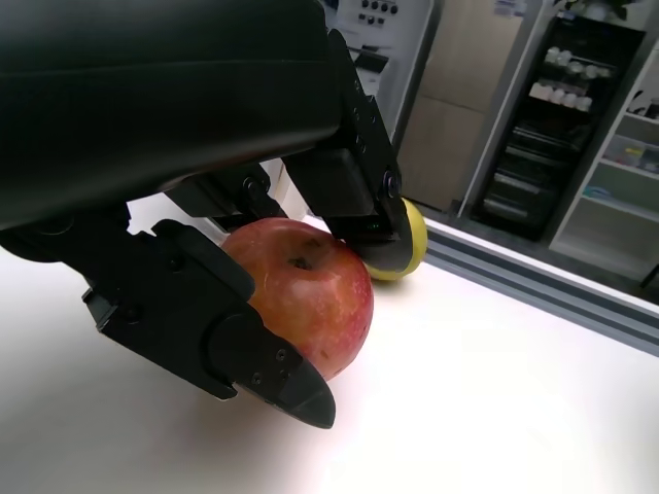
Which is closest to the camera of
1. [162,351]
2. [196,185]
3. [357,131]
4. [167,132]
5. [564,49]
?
[167,132]

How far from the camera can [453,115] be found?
10.705 ft

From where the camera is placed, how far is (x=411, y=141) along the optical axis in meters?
3.39

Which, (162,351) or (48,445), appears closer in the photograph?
(162,351)

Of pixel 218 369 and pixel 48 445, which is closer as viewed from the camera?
pixel 218 369

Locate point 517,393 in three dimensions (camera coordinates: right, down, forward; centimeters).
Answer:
(9.9, 8.0, 22.1)

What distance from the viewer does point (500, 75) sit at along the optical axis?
10.103ft

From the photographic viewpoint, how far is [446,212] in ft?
11.53

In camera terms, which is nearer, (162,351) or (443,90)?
(162,351)

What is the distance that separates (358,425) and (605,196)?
3.71 m

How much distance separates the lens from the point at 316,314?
12.0 centimetres

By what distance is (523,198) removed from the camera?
10.958 ft

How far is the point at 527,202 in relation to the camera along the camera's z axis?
131.52 inches

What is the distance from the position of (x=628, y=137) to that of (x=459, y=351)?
12.018 ft

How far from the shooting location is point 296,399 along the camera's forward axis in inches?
4.29

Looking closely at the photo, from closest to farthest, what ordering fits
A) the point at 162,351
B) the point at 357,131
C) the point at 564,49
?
the point at 162,351 → the point at 357,131 → the point at 564,49

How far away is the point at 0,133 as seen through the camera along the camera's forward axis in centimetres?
5.0

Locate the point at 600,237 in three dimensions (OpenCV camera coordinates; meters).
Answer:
(2.145, -0.079, 3.268)

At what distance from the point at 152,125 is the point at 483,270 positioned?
1.154ft

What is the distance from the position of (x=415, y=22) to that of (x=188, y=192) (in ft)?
10.83

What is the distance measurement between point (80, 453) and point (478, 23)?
3.52 metres

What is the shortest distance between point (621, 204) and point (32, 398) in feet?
12.62

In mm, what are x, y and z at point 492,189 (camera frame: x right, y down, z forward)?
(1304, -473, 3372)
